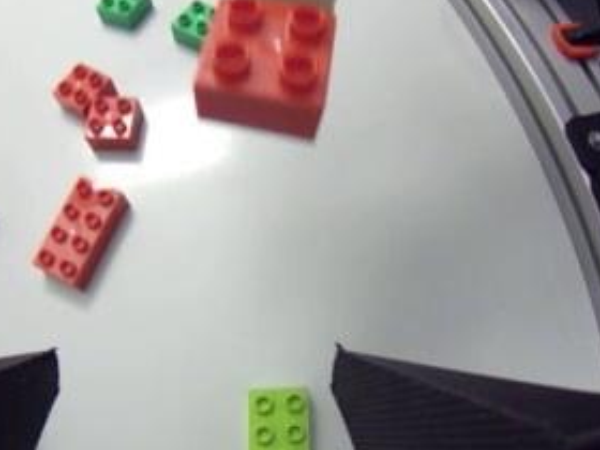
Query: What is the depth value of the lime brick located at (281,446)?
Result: Looks like 9.0 in.
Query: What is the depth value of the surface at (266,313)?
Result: Looks like 10.7 in.
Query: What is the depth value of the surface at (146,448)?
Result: Looks like 9.5 in.
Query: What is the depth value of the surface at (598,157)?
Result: Looks like 10.8 in.
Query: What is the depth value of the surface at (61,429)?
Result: Looks like 9.4 in.
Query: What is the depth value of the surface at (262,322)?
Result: Looks like 10.7 in.
